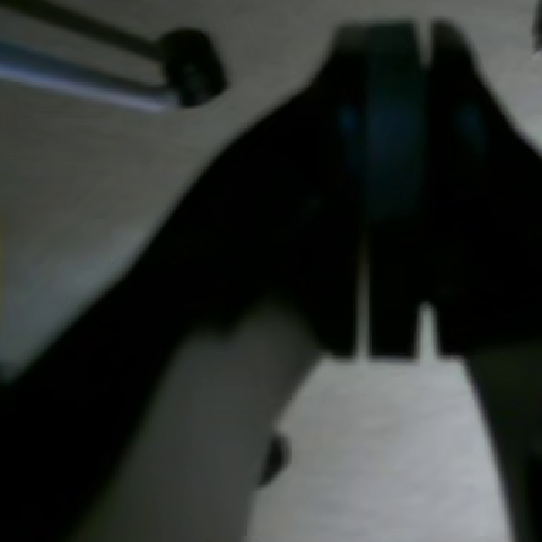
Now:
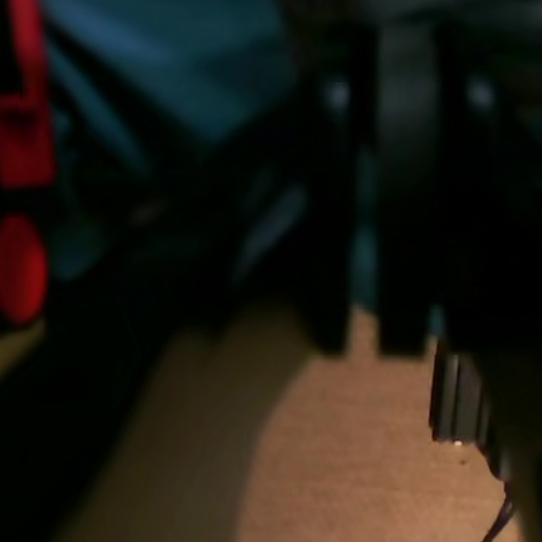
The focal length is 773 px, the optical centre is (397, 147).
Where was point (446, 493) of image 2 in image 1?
[540, 110]
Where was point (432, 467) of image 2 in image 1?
[530, 80]
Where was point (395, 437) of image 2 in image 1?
[490, 44]
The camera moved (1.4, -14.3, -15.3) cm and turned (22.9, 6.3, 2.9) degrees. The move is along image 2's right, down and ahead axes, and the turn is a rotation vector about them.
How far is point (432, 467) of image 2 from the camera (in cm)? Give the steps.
Same point in image 1: (530, 80)
Lens distortion: small
Without the rotation = (530, 80) rotated by (-22.9, -6.3, -2.9) degrees = (451, 391)
Shift in y = 391 - 467 = -76 px
Pixels from centre = 391 - 147 = 244 px
Depth = (focal length * move down - pixels from centre * move ahead) / shift = (773 * (-14.3) - 244 * (-15.3)) / (-76) = (-11053.9 - (-3733.2)) / (-76) = -7320.7 / (-76) = 96.3 cm
